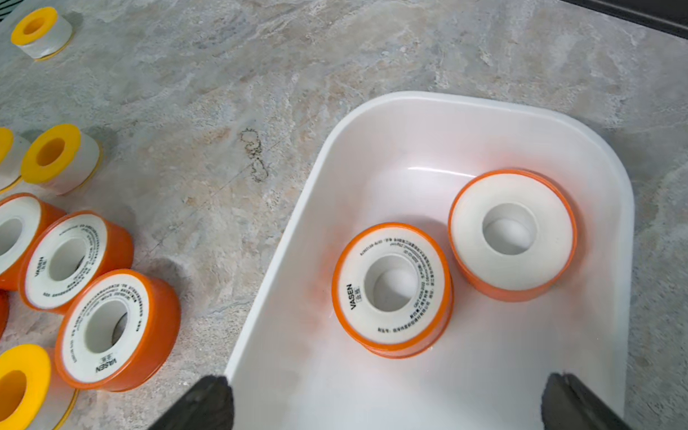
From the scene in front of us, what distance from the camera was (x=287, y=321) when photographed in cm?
21.0

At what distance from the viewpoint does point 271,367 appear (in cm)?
20.6

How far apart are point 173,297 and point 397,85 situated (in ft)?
0.75

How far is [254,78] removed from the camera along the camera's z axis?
0.36 meters

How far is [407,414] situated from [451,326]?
0.164ft

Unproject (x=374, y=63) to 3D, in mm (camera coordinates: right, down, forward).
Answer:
(28, -126, 326)

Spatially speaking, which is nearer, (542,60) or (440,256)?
(440,256)

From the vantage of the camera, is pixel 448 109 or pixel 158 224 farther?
pixel 158 224

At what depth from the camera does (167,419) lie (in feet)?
0.28

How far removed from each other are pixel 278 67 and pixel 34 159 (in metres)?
0.23

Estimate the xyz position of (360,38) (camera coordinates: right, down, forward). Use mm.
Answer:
(17, -155, 343)

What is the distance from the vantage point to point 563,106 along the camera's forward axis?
0.26 meters

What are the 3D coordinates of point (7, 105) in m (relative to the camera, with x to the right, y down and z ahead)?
(-0.371, -0.117, 0.451)

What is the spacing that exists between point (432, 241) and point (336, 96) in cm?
16.1

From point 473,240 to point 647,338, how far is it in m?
0.10

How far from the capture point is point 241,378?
0.19 meters

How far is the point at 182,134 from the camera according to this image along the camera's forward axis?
1.169 ft

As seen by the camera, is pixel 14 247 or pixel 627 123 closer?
pixel 627 123

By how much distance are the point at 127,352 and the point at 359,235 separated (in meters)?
0.16

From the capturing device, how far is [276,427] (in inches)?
8.62

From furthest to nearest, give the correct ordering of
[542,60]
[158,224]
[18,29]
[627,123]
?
1. [18,29]
2. [158,224]
3. [542,60]
4. [627,123]

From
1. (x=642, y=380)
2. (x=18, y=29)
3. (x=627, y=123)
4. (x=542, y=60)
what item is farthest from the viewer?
(x=18, y=29)

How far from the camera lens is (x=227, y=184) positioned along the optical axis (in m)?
0.32
